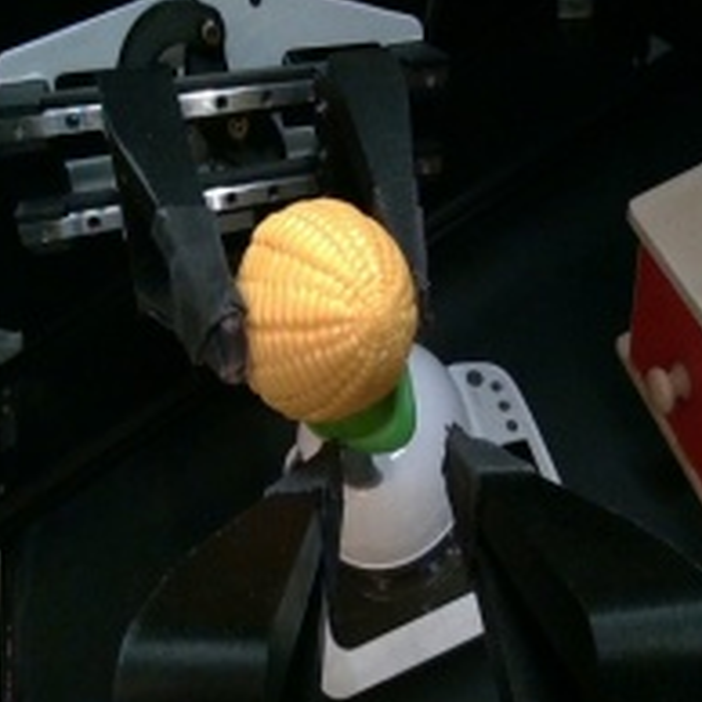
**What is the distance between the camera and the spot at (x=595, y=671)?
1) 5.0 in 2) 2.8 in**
2

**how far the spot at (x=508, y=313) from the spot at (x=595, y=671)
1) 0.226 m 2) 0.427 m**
2

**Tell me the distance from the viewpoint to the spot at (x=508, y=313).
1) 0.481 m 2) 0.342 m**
1

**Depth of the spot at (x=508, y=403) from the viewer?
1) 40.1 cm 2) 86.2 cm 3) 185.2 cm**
1

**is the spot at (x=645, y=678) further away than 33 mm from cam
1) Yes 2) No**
1

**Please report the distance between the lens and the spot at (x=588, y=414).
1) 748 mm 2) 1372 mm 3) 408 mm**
3

